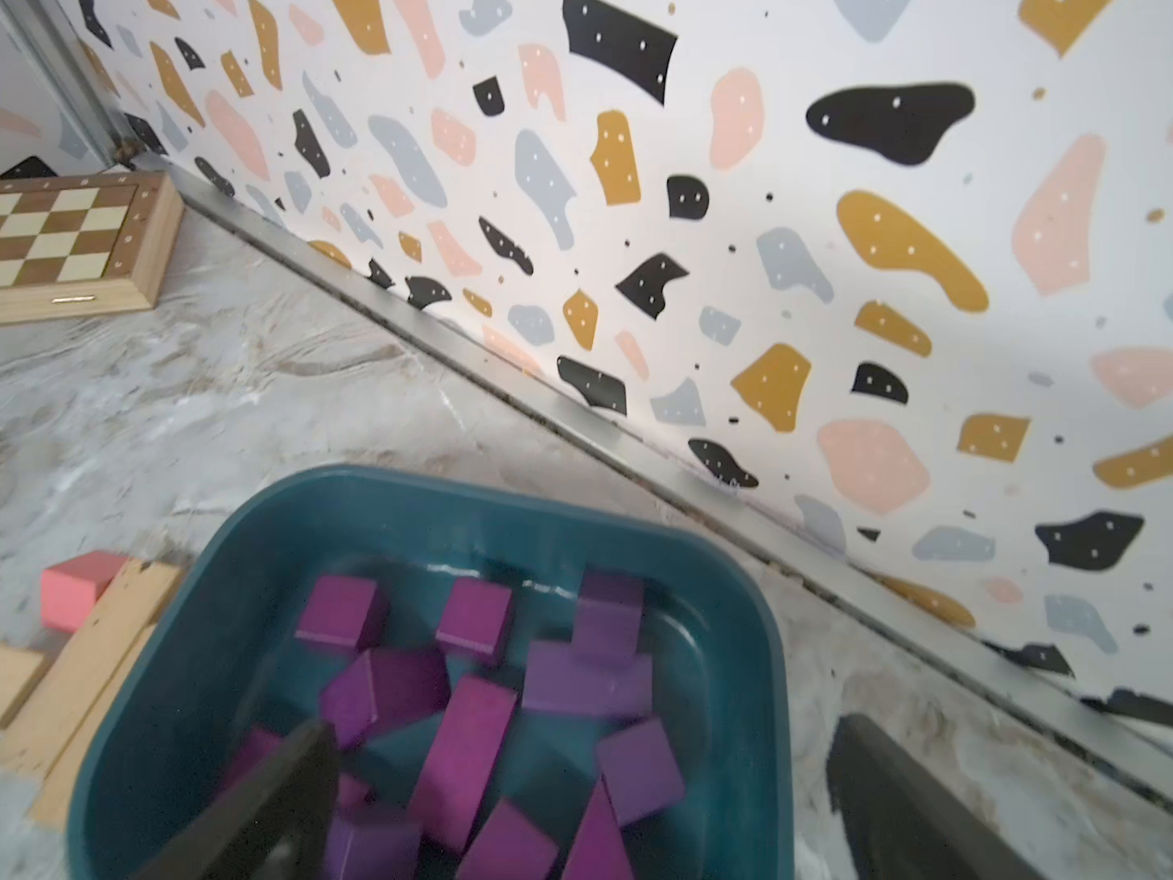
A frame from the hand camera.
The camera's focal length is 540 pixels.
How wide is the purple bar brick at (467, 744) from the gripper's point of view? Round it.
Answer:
3cm
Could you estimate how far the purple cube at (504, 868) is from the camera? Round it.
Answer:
20cm
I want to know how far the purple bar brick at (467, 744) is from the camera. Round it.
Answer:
24cm
